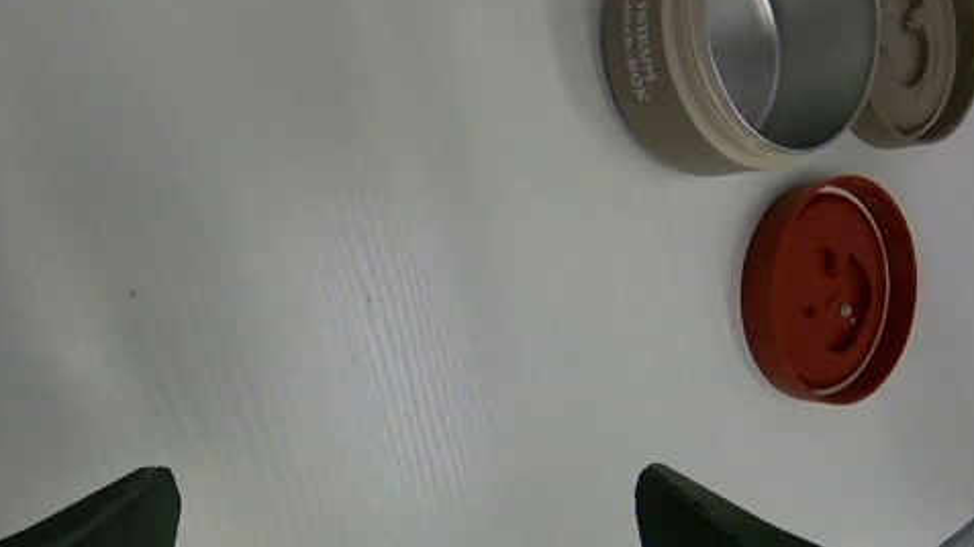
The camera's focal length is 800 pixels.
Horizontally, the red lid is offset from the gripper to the right.
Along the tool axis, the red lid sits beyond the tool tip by 23 centimeters.
